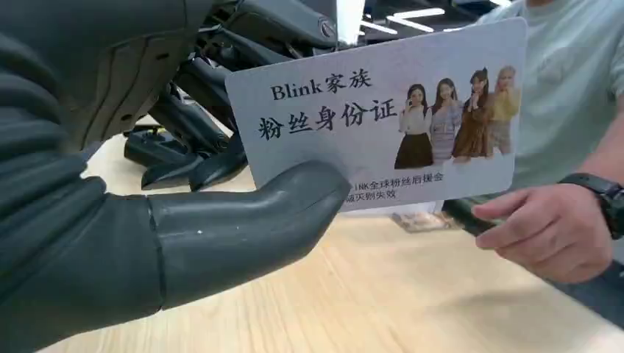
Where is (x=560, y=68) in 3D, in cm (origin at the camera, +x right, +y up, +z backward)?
(44.4, 19.6, -56.4)

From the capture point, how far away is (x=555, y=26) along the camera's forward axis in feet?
1.877

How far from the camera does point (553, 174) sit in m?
0.627

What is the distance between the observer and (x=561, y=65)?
560 millimetres

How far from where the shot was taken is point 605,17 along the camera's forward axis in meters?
0.513

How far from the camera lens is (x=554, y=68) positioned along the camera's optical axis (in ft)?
1.866

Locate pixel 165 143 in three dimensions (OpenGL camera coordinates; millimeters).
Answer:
(-250, 60, -550)

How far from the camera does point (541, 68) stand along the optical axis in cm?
58.6

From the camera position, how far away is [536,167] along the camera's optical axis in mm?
634

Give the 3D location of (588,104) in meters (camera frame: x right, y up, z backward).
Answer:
(0.480, 0.128, -0.548)

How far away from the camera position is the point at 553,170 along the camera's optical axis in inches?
24.56

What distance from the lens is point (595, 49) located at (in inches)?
20.76
